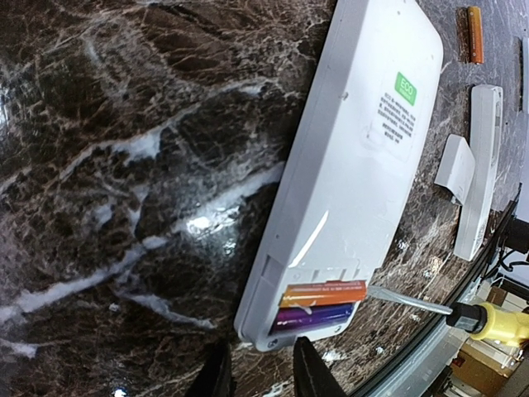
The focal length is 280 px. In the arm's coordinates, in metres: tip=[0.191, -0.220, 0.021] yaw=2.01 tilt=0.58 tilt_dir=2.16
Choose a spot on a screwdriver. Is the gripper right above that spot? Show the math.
Screwdriver: pixel (483, 320)
Spot straight below the gripper: (264, 349)
Error right in the picture: about 0.088 m
Error up in the picture: about -0.005 m (measured parallel to the ground, though from here the point appears above the landing spot)
Picture right, in the arm's axes = (cos(yaw), sin(yaw)) = (cos(2.01), sin(2.01)) = (-0.425, 0.905)
Picture up, in the arm's axes = (-sin(yaw), cos(yaw)) = (-0.905, -0.425)
Move = error right * picture right + error up * picture up = 0.088 * (-0.425, 0.905) + (-0.005) * (-0.905, -0.425) = (-0.033, 0.082) m
Target = tip + move = (0.191, -0.220) + (-0.033, 0.082) = (0.158, -0.138) m
Length of the move = sqrt((-0.033)^2 + 0.082^2) = 0.088 m
Lined up (within 0.02 m)? 0.088 >= 0.02, so no
